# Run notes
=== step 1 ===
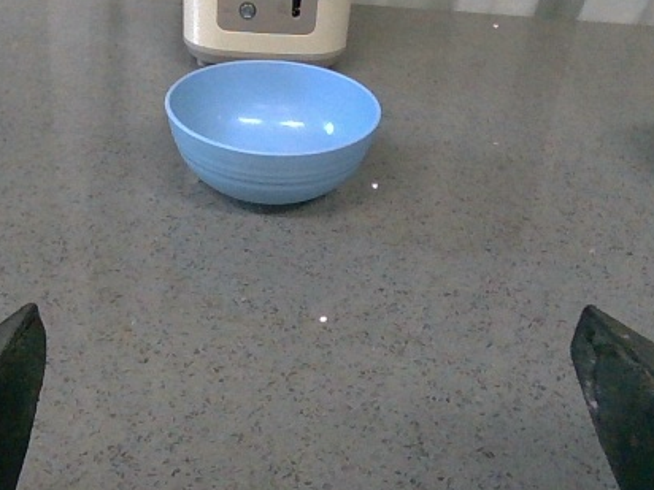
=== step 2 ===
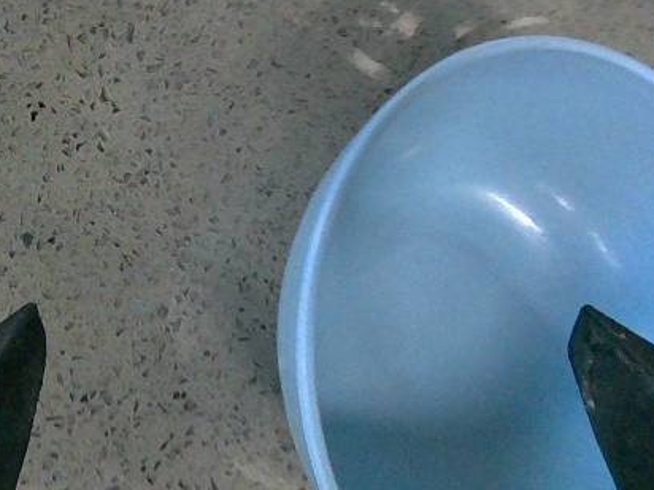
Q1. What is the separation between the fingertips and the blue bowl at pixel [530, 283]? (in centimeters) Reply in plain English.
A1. About 10.9 cm from the blue bowl at pixel [530, 283].

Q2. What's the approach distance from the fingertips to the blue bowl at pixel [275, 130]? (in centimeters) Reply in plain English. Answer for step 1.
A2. Approx. 35.2 cm.

